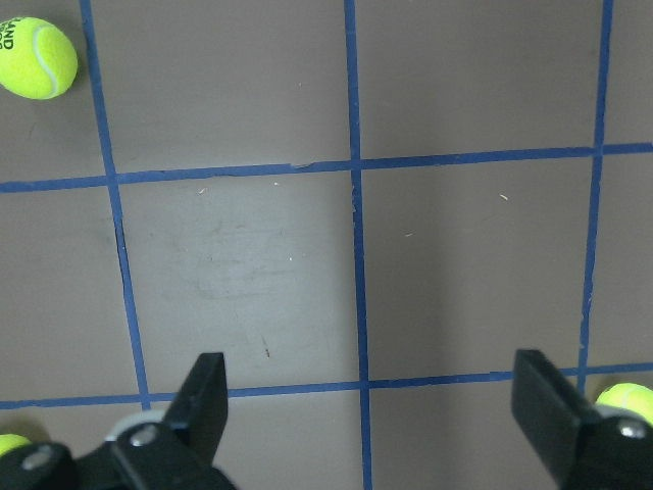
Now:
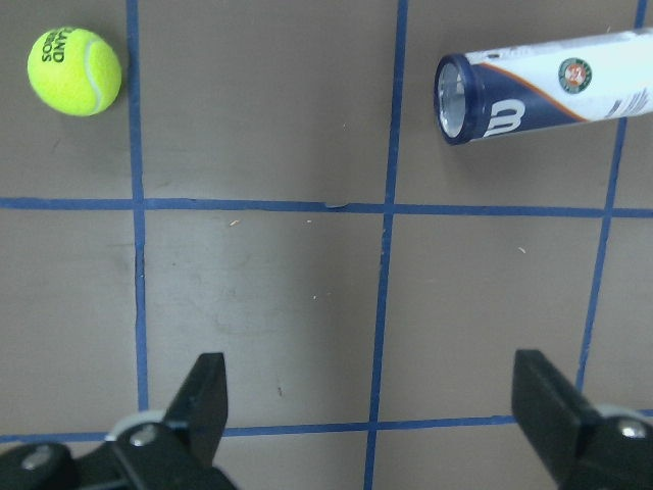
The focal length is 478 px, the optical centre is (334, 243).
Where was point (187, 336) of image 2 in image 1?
[172, 303]
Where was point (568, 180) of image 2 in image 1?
[549, 117]
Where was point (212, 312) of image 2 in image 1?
[193, 280]
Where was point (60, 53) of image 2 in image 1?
[10, 41]
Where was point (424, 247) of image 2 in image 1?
[397, 201]
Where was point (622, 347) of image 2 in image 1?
[629, 294]
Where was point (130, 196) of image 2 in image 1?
[103, 173]
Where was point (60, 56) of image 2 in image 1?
[10, 43]
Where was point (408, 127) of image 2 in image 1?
[367, 78]
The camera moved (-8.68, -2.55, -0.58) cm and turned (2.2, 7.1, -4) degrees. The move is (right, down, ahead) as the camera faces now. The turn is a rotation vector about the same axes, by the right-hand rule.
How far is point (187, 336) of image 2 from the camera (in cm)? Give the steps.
Match in image 1: (172, 303)
Lens distortion: small
Corrected for the turn = (172, 303) rotated by (-2.2, -7.1, 4) degrees = (97, 311)
Shift in x = 97 - 187 = -90 px
Pixels from centre = 97 - 334 = -237 px
Depth = (focal length * move right - pixels from centre * move ahead) / shift = (478 * (-8.68) - (-237) * (-0.58)) / (-90) = (-4149.04 - 137.46) / (-90) = -4286.5 / (-90) = 47.6 cm
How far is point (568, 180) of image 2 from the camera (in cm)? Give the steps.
Match in image 1: (549, 117)
Lens distortion: small
Corrected for the turn = (549, 117) rotated by (-2.2, -7.1, 4) degrees = (487, 154)
Shift in x = 487 - 568 = -81 px
Pixels from centre = 487 - 334 = 153 px
Depth = (focal length * move right - pixels from centre * move ahead) / shift = (478 * (-8.68) - 153 * (-0.58)) / (-81) = (-4149.04 - (-88.74)) / (-81) = -4060.3 / (-81) = 50.1 cm
